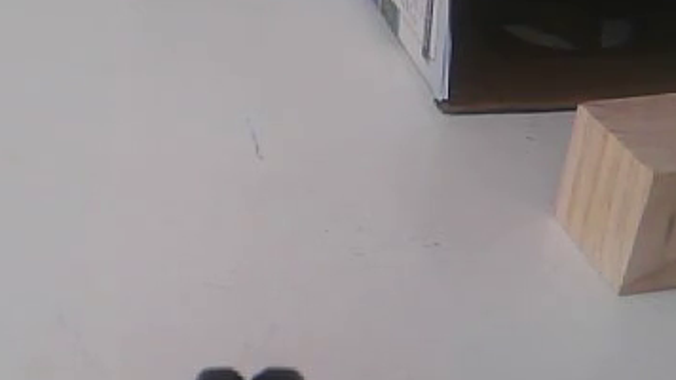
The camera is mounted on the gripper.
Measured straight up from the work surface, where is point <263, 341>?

It's 0.0 cm up.

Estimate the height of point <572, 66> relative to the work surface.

It's 1.6 cm up.

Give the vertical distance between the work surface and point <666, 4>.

It's 5.6 cm up.

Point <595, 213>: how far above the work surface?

It's 2.2 cm up.

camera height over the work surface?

It's 24.1 cm up.

